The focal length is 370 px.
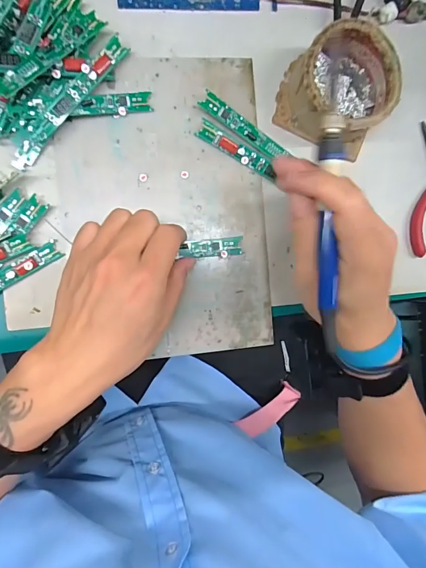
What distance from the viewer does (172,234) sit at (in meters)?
0.275

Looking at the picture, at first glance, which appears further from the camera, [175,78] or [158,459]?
[158,459]

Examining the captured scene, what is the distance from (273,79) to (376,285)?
0.206 metres

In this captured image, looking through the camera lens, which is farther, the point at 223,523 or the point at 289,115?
the point at 289,115

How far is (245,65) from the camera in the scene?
1.067ft

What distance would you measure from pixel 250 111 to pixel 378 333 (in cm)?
21.7

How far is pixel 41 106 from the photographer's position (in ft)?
0.934

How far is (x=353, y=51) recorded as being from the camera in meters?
0.327

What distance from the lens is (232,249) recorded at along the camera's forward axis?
322 mm

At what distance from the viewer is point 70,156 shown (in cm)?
30.6

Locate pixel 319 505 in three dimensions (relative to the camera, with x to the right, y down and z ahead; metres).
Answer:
(0.087, 0.180, 0.302)

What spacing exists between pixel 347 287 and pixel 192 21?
0.854 ft

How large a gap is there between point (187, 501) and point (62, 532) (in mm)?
98

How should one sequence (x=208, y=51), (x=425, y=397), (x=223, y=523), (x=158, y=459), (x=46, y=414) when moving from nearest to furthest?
(x=46, y=414), (x=223, y=523), (x=208, y=51), (x=158, y=459), (x=425, y=397)

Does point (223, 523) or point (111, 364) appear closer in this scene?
point (111, 364)

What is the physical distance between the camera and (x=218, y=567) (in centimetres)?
25.0

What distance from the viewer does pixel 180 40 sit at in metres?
0.317

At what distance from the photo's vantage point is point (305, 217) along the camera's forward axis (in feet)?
0.839

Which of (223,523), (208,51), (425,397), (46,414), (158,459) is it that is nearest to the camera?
(46,414)

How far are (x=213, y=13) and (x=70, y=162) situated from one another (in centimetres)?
17.8

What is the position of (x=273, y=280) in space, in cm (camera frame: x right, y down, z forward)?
(5.5, -0.3, 33.7)

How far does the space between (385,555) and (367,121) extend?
320 millimetres

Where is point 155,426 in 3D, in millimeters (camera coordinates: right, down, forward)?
(-64, 158, 413)
